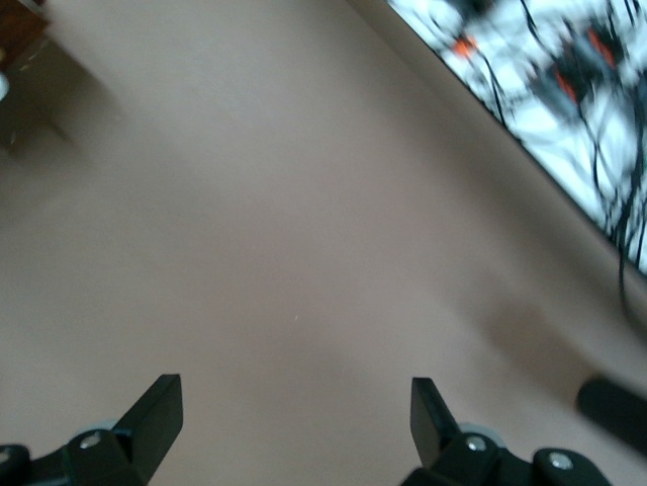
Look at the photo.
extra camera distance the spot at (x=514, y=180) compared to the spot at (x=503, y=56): 14.3 centimetres
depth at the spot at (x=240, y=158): 60.2 centimetres
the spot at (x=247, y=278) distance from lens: 61.8 centimetres
